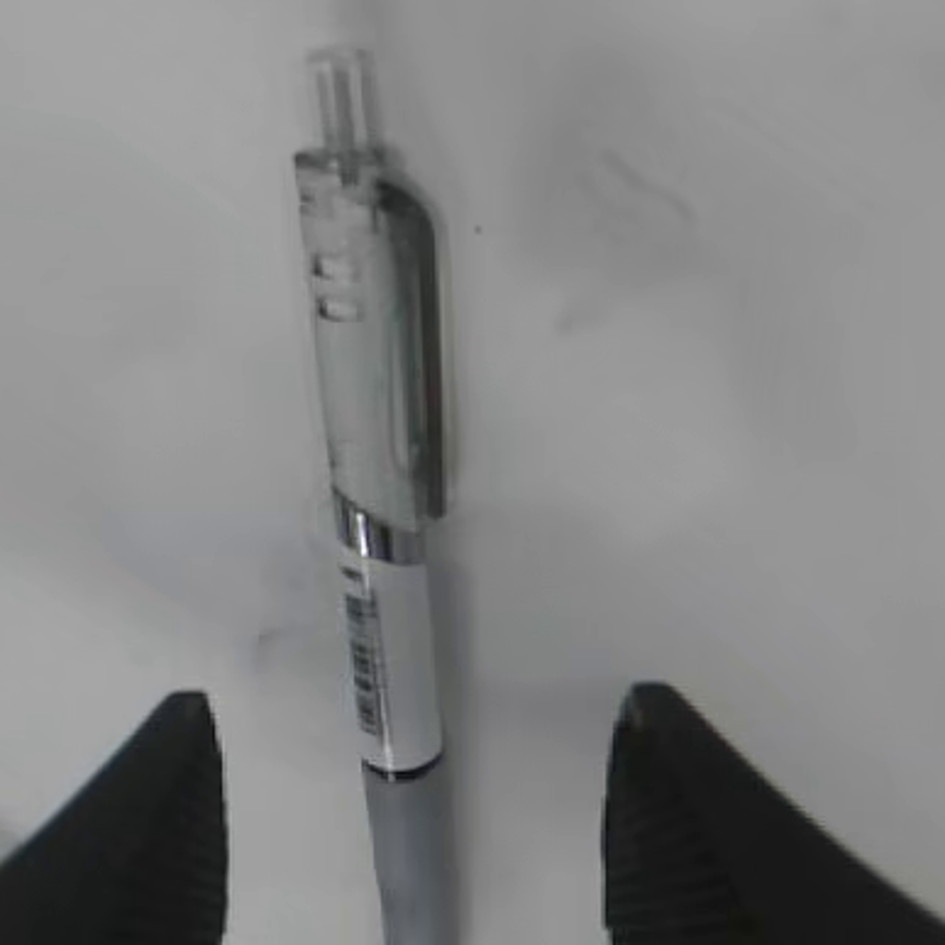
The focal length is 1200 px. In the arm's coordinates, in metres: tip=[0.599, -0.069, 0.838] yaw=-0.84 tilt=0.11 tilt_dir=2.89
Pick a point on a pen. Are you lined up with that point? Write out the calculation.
Pen: at (369, 235)
Spot straight below the gripper: (428, 531)
Offset right in the image ≈ -0.008 m
Offset up in the image ≈ 0.038 m
Image right, in the arm's axes = (cos(yaw), sin(yaw)) = (cos(-0.84), sin(-0.84)) = (0.667, -0.745)
Image up, in the arm's axes = (-sin(yaw), cos(yaw)) = (0.745, 0.667)
Move = offset right × image right + offset up × image up = -0.008 × (0.667, -0.745) + 0.038 × (0.745, 0.667) = (0.023, 0.031) m
Goal = tip + move = (0.599, -0.069) + (0.023, 0.031) = (0.622, -0.038) m
Distance to move = √(0.023² + 0.031²) = 0.039 m
Lined up (within 0.02 m)? 0.039 ≥ 0.02, so no
